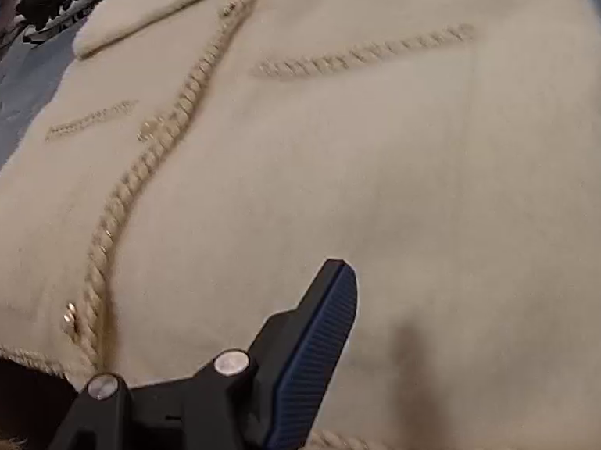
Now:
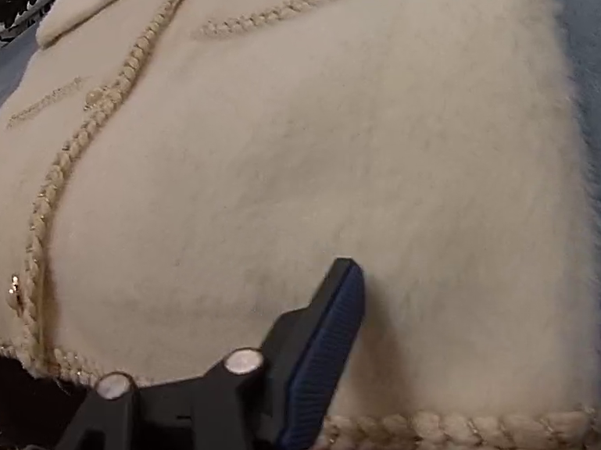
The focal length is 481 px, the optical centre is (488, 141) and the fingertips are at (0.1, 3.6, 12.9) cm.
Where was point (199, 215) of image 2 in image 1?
[288, 268]
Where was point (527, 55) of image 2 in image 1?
out of view
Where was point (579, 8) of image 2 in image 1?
out of view
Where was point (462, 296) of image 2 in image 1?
[545, 352]
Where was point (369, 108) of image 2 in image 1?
[455, 180]
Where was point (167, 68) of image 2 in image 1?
[227, 105]
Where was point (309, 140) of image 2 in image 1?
[396, 206]
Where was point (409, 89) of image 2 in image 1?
[496, 166]
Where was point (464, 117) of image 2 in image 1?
[549, 199]
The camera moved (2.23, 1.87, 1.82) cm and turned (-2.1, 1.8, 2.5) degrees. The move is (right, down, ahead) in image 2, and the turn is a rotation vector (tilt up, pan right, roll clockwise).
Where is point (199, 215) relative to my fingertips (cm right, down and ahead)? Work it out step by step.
Same point in image 1: (288, 268)
Lens distortion: too large to triangulate
Depth ≈ 14.7 cm
Right of the camera ≈ -10.3 cm
Down from the camera ≈ 2.6 cm
Offset = (right, down, depth) - fingertips = (-10.3, 2.6, 14.7) - (0.1, 3.6, 12.9) = (-10.4, -1.0, 1.8) cm
Between the fingers? no
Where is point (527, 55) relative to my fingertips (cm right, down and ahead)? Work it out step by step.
Same point in image 1: out of view, so can't triangulate
Depth ≈ 14.2 cm
Right of the camera = (x - centre x) × depth / focal length = (527 - 488) × 14.2 / 481 = 1.2 cm
Down from the camera = (y - centre y) × depth / focal length = (55 - 141) × 14.2 / 481 = -2.5 cm
Offset = (right, down, depth) - fingertips = (1.2, -2.5, 14.2) - (0.1, 3.6, 12.9) = (1.1, -6.1, 1.3) cm
Between the fingers? no
